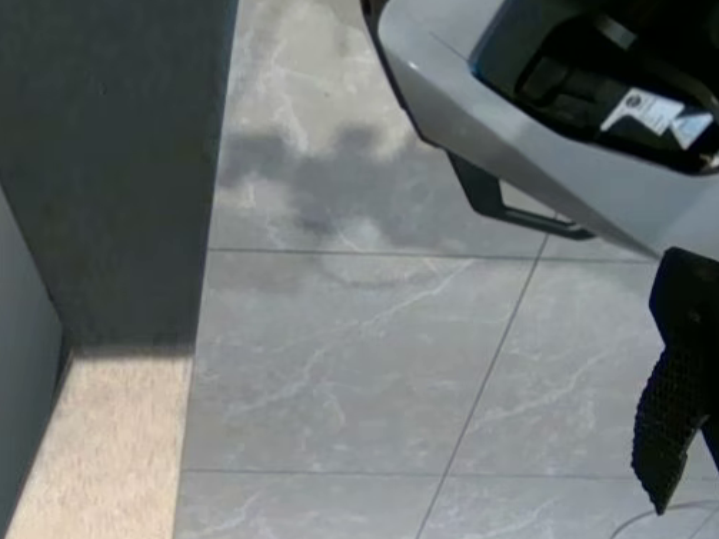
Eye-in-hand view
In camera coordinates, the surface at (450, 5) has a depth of 0.74 m.
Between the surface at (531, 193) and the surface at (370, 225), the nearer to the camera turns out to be the surface at (531, 193).
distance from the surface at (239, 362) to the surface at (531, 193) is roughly 0.68 m
